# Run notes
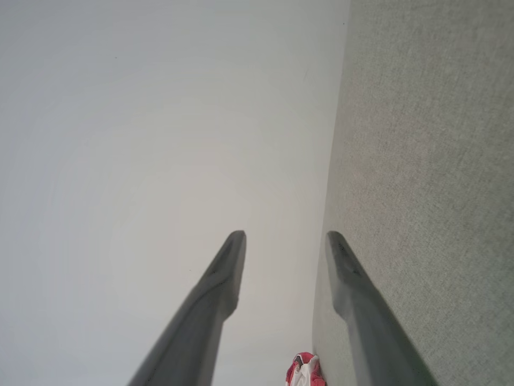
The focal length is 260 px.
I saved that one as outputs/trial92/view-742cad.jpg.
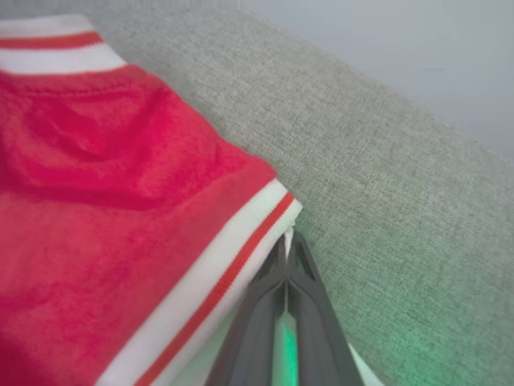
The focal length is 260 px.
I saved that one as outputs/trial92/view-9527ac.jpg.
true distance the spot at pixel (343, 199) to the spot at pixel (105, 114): 10.1 centimetres.
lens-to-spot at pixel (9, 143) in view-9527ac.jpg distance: 10.0 centimetres.
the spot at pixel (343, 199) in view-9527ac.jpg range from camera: 10.7 centimetres.
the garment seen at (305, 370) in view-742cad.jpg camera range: 50.6 centimetres.
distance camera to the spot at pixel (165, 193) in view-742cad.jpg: 59.4 centimetres.
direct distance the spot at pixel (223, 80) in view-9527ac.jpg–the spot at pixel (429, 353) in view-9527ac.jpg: 13.9 centimetres.
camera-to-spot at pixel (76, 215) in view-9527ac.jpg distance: 9.6 centimetres.
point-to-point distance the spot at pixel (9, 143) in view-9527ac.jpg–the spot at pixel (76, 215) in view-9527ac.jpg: 3.7 centimetres.
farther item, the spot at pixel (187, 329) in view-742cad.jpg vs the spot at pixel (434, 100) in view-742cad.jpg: The spot at pixel (434, 100) in view-742cad.jpg.
